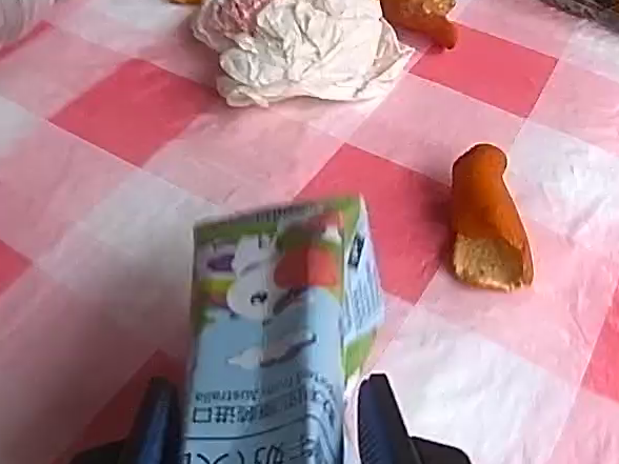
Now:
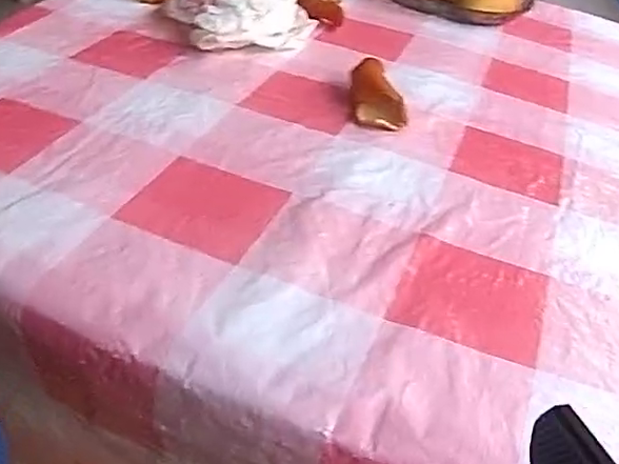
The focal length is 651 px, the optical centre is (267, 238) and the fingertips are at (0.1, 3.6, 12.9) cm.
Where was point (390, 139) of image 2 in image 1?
[501, 313]
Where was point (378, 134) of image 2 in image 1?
[482, 301]
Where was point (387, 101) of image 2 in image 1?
[498, 239]
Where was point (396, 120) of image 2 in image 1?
[512, 275]
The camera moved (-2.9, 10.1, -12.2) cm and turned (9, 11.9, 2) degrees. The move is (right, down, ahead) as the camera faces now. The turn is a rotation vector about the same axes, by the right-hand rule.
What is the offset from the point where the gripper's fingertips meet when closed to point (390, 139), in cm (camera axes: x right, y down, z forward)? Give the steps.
Match in image 1: (501, 313)
Lens distortion: small
Corrected for the turn = (501, 313) rotated by (-9, -11.9, -2) degrees = (365, 407)
Shift in y = 407 − 139 = 268 px
Pixels from centre = 407 − 238 = 169 px
Depth = (focal length × move down − pixels from centre × move ahead) / shift = (651 × 10.1 − 169 × (-12.2)) / 268 = (6575.1 − (-2061.8)) / 268 = 8636.9 / 268 = 32.2 cm
Right of the camera ≈ 6.2 cm
Down from the camera ≈ -5.0 cm
Offset = (right, down, depth) − fingertips = (6.2, -5.0, 32.2) − (0.1, 3.6, 12.9) = (6.1, -8.6, 19.3) cm
Between the fingers? no
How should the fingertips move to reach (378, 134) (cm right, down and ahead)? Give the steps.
Match in image 1: (482, 301)
Lens distortion: small
Corrected for the turn = (482, 301) rotated by (-9, -11.9, -2) degrees = (347, 396)
Shift in y = 396 − 134 = 262 px
Pixels from centre = 396 − 238 = 158 px
Depth = (focal length × move down − pixels from centre × move ahead) / shift = (651 × 10.1 − 158 × (-12.2)) / 262 = (6575.1 − (-1927.6)) / 262 = 8502.7 / 262 = 32.5 cm
Right of the camera = (x − centre x) × depth / focal length = (378 − 267) × 32.5 / 651 = 5.5 cm
Down from the camera = (y − centre y) × depth / focal length = (134 − 238) × 32.5 / 651 = -5.2 cm
Offset = (right, down, depth) − fingertips = (5.5, -5.2, 32.5) − (0.1, 3.6, 12.9) = (5.4, -8.8, 19.6) cm
Between the fingers? no
